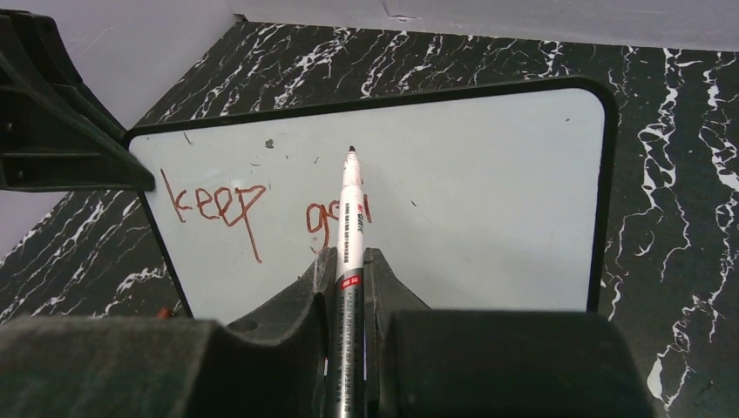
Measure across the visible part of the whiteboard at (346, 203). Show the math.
Physical size ≈ 28.5 cm
Edge pixels: (149, 210), (598, 195)
Apparent size = sqrt((598 - 149)^2 + (210 - 195)^2) = 449 px
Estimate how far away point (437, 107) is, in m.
0.191
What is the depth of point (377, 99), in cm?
19.9
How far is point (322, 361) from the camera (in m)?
0.098
